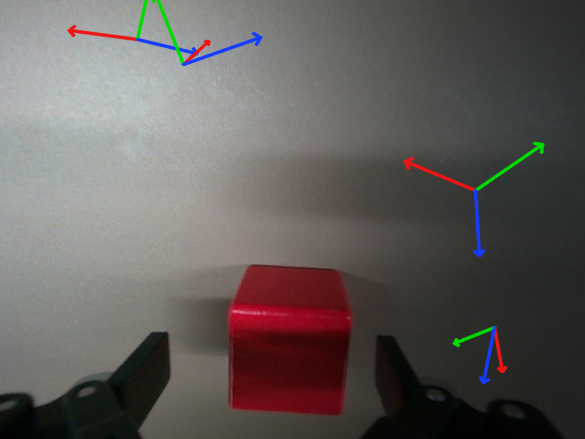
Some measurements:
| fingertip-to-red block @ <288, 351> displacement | right by 0.8 cm, up by 1.1 cm and back by 1.8 cm |
